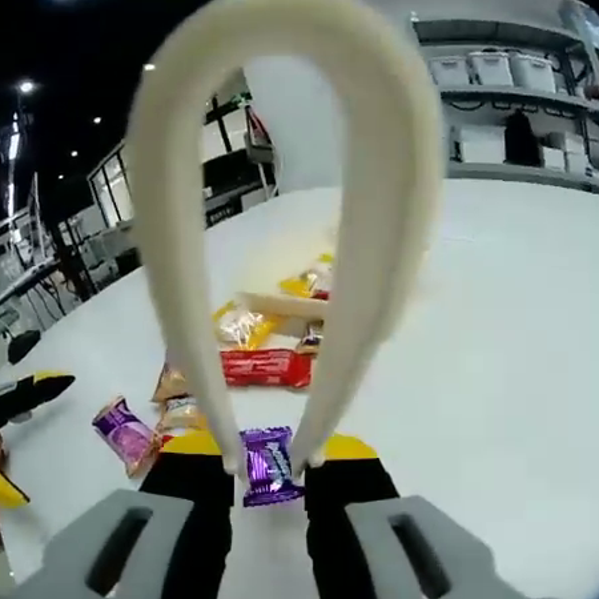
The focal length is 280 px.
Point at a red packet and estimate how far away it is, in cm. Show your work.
Location: (282, 368)
Edges: (265, 385), (266, 350)
Apparent span = sqrt((266 - 265)**2 + (385 - 350)**2) = 35 px
Physical span ~ 2.6 cm
Depth = focal length * physical span / apparent span = 280 * 2.6 / 35 = 20.8 cm
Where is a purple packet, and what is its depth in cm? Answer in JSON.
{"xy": [135, 443], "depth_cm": 15.7}
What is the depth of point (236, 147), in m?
3.306
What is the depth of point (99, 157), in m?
4.410
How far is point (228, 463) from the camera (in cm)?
7.0
